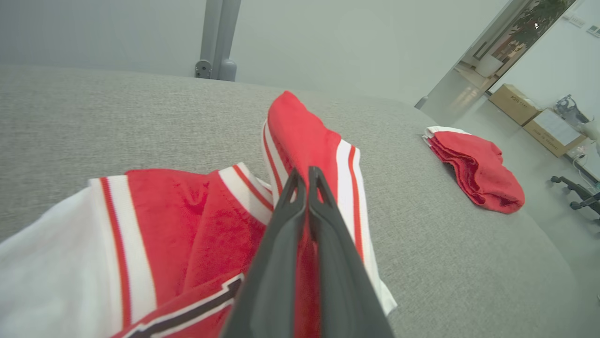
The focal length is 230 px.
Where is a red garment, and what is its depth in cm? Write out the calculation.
Location: (488, 183)
Edges: (451, 130), (513, 212)
Apparent span = √((513 - 451)² + (212 - 130)²) = 103 px
Real span ≈ 16.7 cm
Depth = focal length × real span / apparent span = 230 × 16.7 / 103 = 37.3 cm
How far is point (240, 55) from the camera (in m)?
0.59
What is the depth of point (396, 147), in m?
0.34
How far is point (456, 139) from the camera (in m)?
0.39
